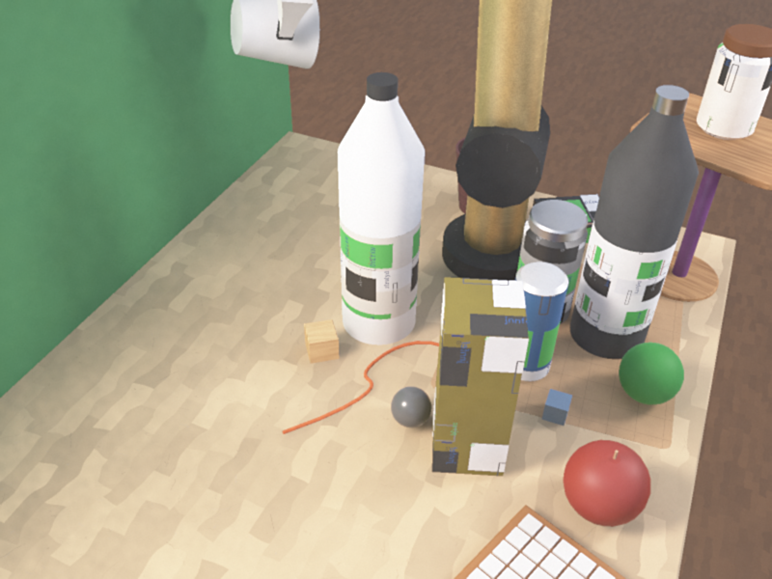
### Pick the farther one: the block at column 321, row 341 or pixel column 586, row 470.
The block at column 321, row 341 sits farther back.

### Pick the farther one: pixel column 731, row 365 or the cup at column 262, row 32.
Pixel column 731, row 365 sits farther back.

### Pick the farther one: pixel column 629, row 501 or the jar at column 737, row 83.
The jar at column 737, row 83 sits farther back.

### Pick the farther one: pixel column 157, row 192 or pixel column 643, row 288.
Pixel column 157, row 192 sits farther back.

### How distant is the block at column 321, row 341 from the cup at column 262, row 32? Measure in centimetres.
I'd say 35.1 centimeters.

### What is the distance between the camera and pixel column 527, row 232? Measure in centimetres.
Roughly 88.4 centimeters.

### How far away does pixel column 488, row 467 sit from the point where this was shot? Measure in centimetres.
Maybe 77.5 centimeters.

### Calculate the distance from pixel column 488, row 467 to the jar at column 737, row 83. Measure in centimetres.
It comes to 47.8 centimeters.

